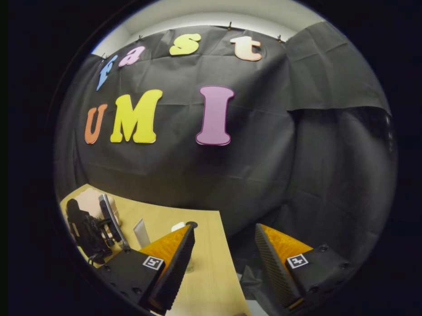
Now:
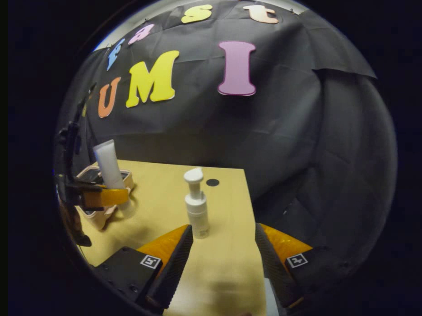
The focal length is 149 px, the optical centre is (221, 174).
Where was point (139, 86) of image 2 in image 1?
[123, 123]
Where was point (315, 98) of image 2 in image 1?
[288, 140]
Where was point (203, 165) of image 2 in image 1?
[182, 207]
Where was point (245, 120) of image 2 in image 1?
[221, 166]
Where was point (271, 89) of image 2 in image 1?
[246, 135]
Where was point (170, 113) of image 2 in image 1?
[152, 157]
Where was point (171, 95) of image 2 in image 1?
[152, 140]
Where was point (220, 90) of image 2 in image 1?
[198, 140]
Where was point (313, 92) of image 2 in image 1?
[287, 134]
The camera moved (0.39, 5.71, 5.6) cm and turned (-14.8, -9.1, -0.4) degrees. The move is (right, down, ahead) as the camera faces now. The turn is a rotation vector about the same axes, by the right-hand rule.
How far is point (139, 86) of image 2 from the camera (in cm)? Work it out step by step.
In image 1: (123, 123)
Lens distortion: too large to triangulate
Estimated depth: about 58.9 cm
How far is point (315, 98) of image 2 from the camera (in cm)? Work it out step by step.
In image 1: (288, 140)
Lens distortion: too large to triangulate
Estimated depth: about 59.2 cm
